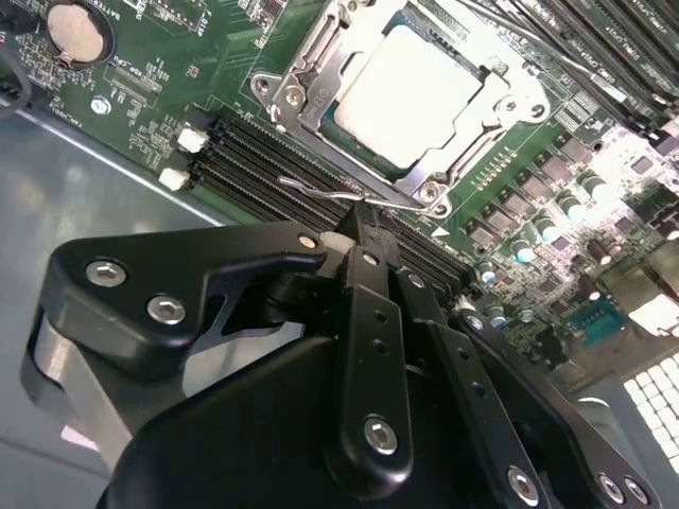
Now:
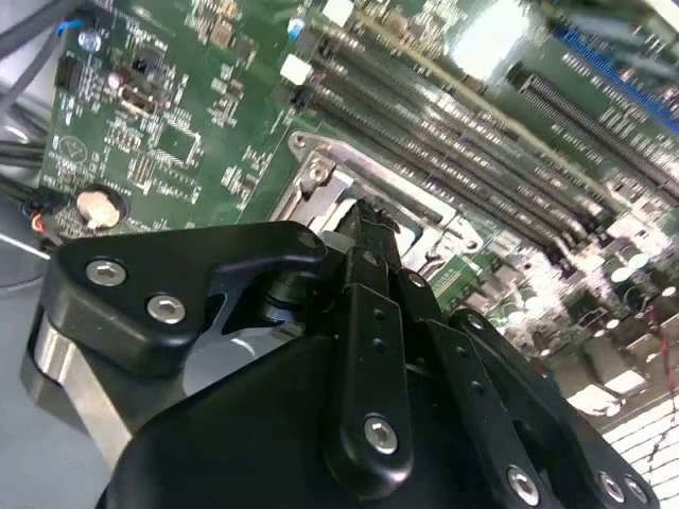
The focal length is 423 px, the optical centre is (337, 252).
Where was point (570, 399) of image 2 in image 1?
[631, 314]
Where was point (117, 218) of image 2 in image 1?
[100, 51]
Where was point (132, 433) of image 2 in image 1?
on the gripper
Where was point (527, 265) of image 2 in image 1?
[598, 145]
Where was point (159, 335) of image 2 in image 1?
on the gripper
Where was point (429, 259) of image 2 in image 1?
[485, 127]
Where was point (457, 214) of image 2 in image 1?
[526, 67]
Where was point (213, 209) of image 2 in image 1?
[225, 46]
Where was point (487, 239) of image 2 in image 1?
[556, 104]
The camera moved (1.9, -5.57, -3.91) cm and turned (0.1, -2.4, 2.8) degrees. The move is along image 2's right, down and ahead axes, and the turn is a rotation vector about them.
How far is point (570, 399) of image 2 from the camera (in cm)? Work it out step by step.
In image 1: (631, 314)
Lens distortion: small
Corrected for the turn = (631, 314) rotated by (-0.1, 2.4, -2.8) degrees = (661, 301)
Disparity in y = 301 − 399 = -98 px
Pixels from centre = 301 − 252 = 49 px
Depth = (focal length × move down − pixels from centre × move ahead) / disparity = (423 × (-5.57) − 49 × (-3.91)) / (-98) = (-2356.11 − (-191.59)) / (-98) = -2164.52 / (-98) = 22.1 cm
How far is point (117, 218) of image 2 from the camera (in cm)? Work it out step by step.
In image 1: (100, 51)
Lens distortion: small
Corrected for the turn = (100, 51) rotated by (-0.1, 2.4, -2.8) degrees = (114, 68)
Disparity in y = 68 − 218 = -150 px
Pixels from centre = 68 − 252 = -184 px
Depth = (focal length × move down − pixels from centre × move ahead) / disparity = (423 × (-5.57) − (-184) × (-3.91)) / (-150) = (-2356.11 − 719.44) / (-150) = -3075.55 / (-150) = 20.5 cm
